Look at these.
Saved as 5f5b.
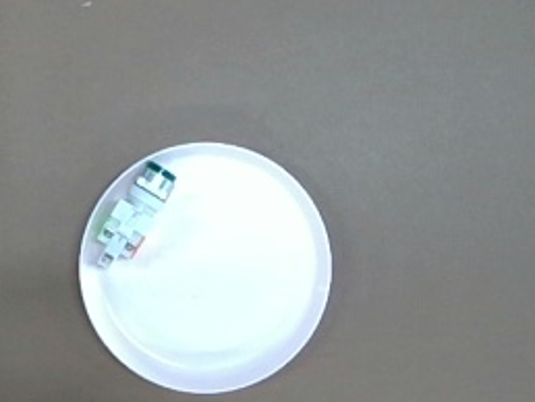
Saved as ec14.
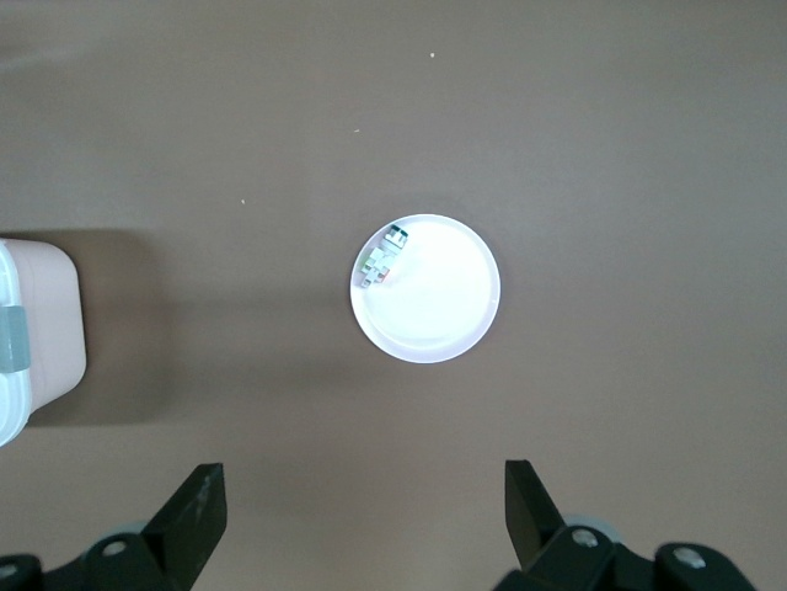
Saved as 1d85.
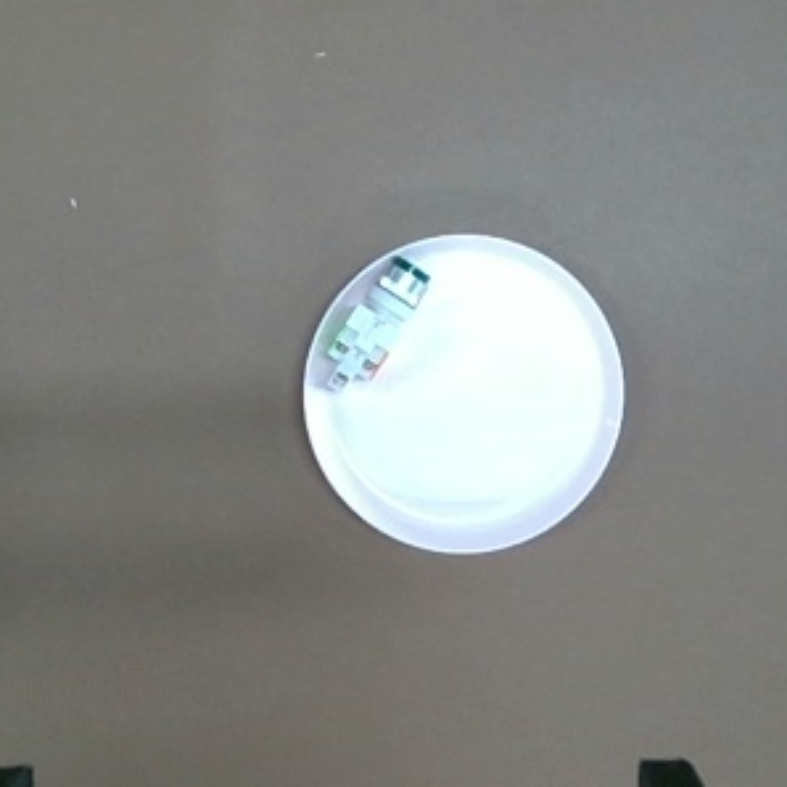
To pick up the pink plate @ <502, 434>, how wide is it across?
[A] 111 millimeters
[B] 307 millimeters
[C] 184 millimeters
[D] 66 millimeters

C

